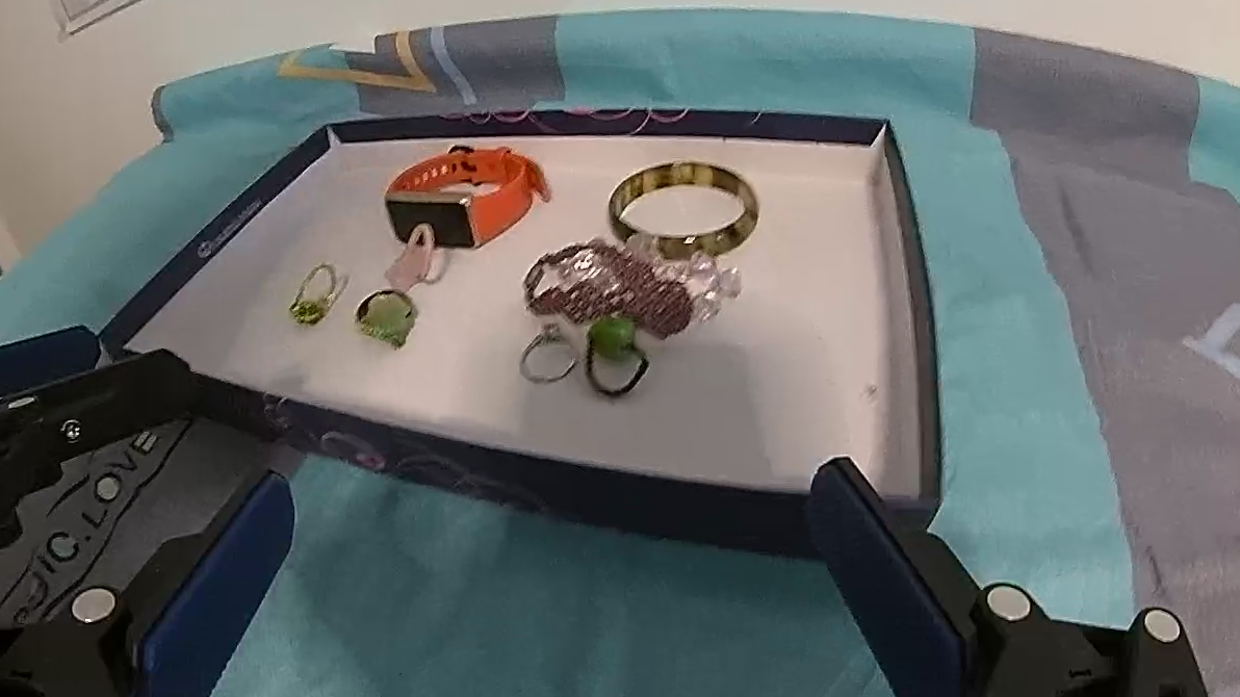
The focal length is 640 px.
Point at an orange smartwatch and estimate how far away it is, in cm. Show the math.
Location: (460, 220)
Edge pixels: (394, 228), (538, 164)
Apparent span = √((538 − 394)² + (228 − 164)²) = 158 px
Actual span ≈ 7.0 cm
Distance from the camera = focal length × actual span / apparent span = 640 × 7.0 / 158 = 28.4 cm
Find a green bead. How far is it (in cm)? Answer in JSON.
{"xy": [610, 332], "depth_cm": 19.9}
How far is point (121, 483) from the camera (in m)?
0.198
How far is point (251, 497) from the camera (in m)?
0.093
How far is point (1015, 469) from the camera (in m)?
0.140
